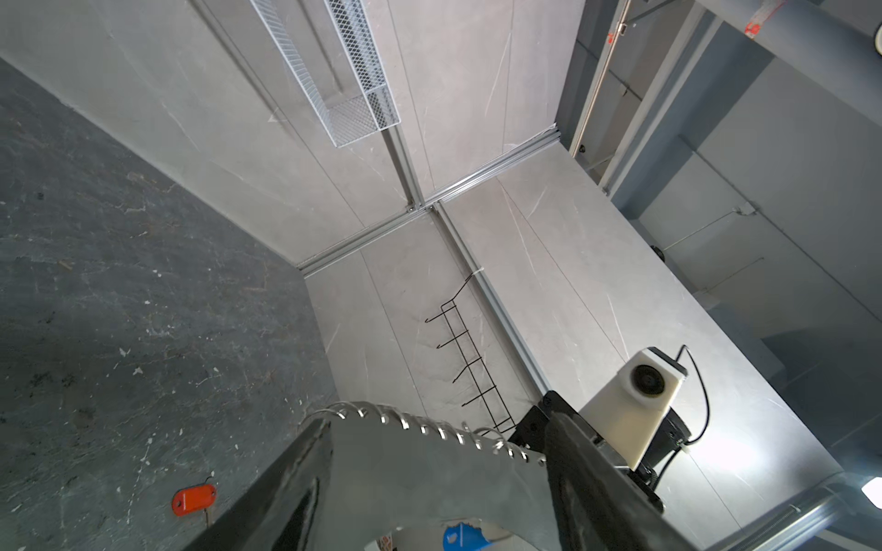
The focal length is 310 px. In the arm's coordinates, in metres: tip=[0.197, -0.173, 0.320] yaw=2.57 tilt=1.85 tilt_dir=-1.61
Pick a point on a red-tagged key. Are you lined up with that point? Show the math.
Red-tagged key: pixel (194, 499)
Where the gripper would land if lowered vertically: below the picture
Gap right in the picture: about 0.009 m
Gap up in the picture: about 0.265 m
Picture right, in the arm's axes = (cos(yaw), sin(yaw)) = (cos(2.57), sin(2.57)) = (-0.841, 0.541)
Picture up, in the arm's axes = (-sin(yaw), cos(yaw)) = (-0.541, -0.841)
Move = gap right * picture right + gap up * picture up = 0.009 * (-0.841, 0.541) + 0.265 * (-0.541, -0.841) = (-0.151, -0.218) m
New position = tip + move = (0.197, -0.173) + (-0.151, -0.218) = (0.046, -0.391) m
Distance to move = sqrt((-0.151)^2 + (-0.218)^2) = 0.265 m
Lined up (within 0.02 m)? 0.265 >= 0.02, so no
